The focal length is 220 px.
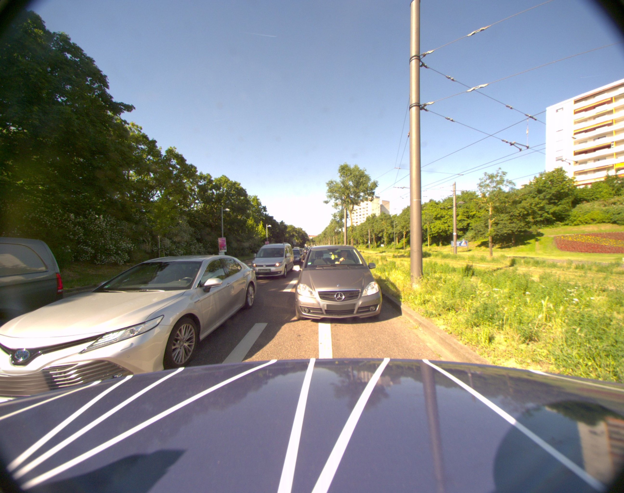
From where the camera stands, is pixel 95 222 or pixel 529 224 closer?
pixel 95 222

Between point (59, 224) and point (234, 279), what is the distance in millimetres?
15929

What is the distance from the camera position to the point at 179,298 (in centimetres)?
332

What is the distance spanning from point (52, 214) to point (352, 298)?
19.5 meters

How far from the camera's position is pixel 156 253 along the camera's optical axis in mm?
18970

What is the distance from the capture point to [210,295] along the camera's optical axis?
3516 mm

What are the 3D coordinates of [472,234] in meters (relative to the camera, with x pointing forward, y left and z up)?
(38.94, -28.33, 2.61)

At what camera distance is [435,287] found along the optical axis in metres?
6.14

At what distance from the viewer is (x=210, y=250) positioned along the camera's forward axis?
2801 cm

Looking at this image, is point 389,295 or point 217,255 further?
point 217,255

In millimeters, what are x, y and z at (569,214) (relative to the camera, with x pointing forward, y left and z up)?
(34666, -40539, 5392)

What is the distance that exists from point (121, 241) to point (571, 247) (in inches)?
1954

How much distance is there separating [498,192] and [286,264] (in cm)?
1839

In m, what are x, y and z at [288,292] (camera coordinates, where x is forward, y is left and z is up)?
(8.14, 0.91, -1.62)

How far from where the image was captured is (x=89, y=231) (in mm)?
14294

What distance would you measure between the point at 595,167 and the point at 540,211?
43651 millimetres

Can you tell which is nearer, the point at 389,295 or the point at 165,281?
the point at 165,281

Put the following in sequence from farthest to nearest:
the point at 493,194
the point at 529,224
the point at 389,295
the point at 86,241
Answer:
the point at 529,224 → the point at 493,194 → the point at 86,241 → the point at 389,295

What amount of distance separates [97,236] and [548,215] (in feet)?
183

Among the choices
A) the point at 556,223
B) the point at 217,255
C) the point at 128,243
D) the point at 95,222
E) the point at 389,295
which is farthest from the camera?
the point at 556,223

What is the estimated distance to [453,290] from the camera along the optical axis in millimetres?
5864

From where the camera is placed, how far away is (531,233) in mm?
36628

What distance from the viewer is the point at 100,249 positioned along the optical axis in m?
14.7
